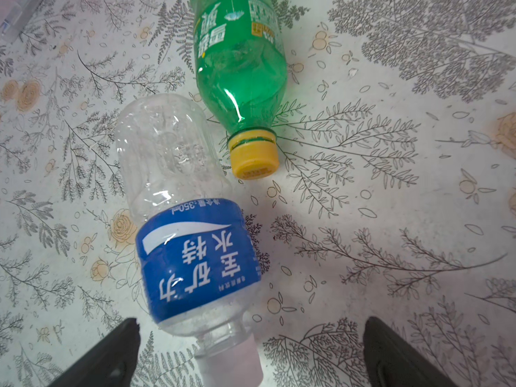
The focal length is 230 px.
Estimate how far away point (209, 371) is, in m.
0.108
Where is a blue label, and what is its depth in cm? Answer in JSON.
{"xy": [194, 246], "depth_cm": 10.8}
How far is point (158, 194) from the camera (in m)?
0.120
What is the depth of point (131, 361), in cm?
9.0
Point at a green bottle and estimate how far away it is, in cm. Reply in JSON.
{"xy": [238, 40], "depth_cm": 13.1}
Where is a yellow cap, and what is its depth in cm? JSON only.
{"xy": [252, 144], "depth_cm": 13.3}
